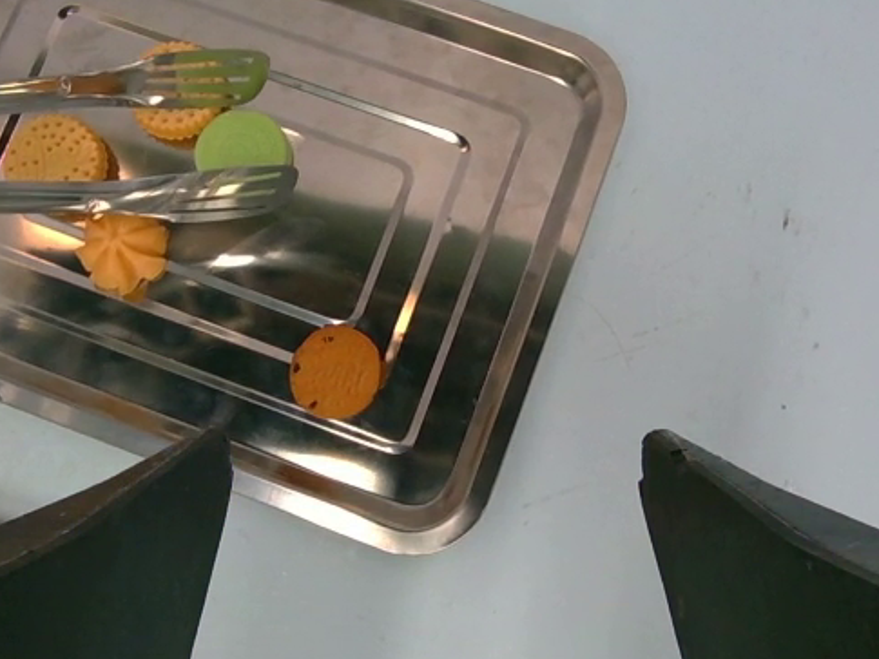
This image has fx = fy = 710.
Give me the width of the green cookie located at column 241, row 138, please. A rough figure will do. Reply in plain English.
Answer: Maybe 0.03 m.
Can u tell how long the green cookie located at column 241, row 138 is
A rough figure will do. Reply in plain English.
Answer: Roughly 0.04 m at its longest.
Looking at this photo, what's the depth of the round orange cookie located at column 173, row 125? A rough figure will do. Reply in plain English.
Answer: That's 0.33 m.
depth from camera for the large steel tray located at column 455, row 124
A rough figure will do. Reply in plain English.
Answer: The camera is 0.34 m from the large steel tray located at column 455, row 124.
